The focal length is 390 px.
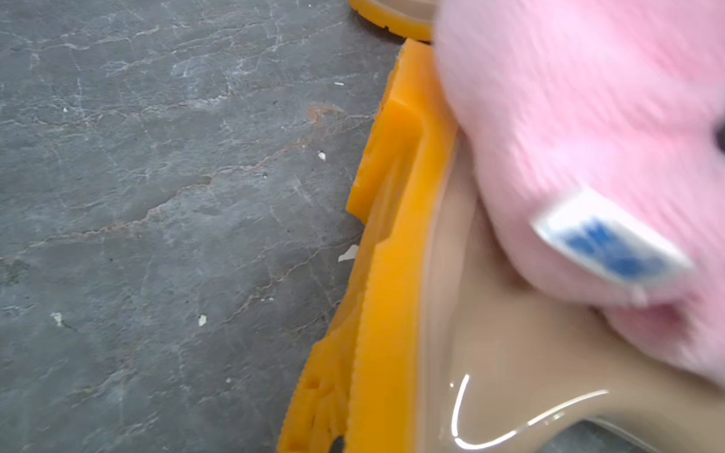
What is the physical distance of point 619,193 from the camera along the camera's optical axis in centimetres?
8.1

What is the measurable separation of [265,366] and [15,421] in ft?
0.259

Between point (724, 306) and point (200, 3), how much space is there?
0.939 ft

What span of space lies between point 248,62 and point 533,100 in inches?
7.35

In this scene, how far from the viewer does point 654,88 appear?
0.264 feet

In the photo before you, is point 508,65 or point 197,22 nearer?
point 508,65

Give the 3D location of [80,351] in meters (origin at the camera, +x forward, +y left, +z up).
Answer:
(0.144, 0.100, -0.042)

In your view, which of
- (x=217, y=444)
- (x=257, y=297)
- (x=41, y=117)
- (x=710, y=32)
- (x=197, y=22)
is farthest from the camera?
(x=197, y=22)

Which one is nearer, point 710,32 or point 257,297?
point 710,32

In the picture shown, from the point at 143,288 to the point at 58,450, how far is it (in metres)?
0.054

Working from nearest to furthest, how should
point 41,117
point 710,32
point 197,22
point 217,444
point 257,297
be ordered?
point 710,32 < point 217,444 < point 257,297 < point 41,117 < point 197,22

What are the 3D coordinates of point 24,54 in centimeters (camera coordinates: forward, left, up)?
(20.9, 17.4, 8.3)

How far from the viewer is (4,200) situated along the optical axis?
16.9 cm

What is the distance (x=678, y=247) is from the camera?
0.079m

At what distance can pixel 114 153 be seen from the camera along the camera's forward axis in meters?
0.186

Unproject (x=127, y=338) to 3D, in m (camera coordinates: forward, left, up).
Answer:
(0.148, 0.086, -0.039)

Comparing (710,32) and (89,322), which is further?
(89,322)

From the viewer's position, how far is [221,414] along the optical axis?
0.139 m

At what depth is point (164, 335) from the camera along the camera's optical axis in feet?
0.491

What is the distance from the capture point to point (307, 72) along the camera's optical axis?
0.752 ft

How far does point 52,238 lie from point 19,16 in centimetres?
14.1

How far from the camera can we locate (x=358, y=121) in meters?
0.216
